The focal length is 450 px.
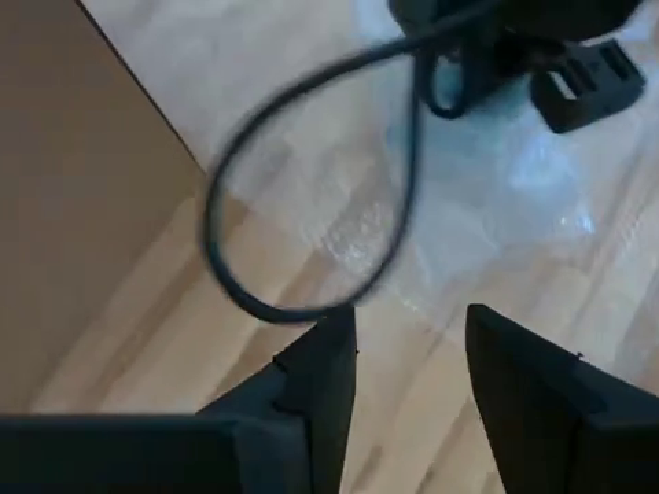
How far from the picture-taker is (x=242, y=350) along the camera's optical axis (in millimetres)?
378

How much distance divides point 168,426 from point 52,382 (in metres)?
0.420

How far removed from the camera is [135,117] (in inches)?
12.30

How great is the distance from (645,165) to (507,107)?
14.3 cm

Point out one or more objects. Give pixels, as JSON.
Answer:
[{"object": "looped black cable", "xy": [213, 220]}]

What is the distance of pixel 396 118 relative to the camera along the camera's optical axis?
424mm

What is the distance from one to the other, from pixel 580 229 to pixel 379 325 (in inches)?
7.97

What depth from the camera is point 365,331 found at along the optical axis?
0.374m

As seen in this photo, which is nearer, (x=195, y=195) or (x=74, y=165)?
(x=74, y=165)

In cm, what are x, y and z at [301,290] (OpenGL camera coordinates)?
(-2.3, -3.7, -38.8)

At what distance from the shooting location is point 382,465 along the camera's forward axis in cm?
34.6

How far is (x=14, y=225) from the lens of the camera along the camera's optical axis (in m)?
0.274

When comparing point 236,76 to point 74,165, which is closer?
point 74,165

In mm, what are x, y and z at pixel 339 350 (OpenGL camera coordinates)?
(2, -18, -79)

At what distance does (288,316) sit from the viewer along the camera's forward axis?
0.383 m

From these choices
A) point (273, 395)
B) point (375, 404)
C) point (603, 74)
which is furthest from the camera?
point (375, 404)

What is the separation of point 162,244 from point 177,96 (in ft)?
0.488

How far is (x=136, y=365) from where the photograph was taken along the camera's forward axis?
1.253 feet
